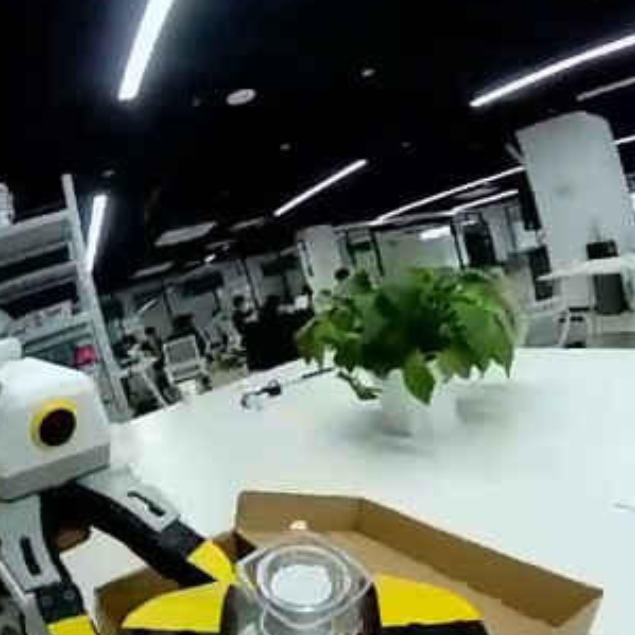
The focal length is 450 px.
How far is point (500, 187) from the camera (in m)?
5.196
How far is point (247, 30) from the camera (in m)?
2.089
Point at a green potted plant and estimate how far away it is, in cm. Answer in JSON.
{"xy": [421, 330], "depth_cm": 66.9}
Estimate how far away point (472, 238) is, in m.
5.403
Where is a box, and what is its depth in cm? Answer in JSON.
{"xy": [536, 619], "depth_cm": 27.8}
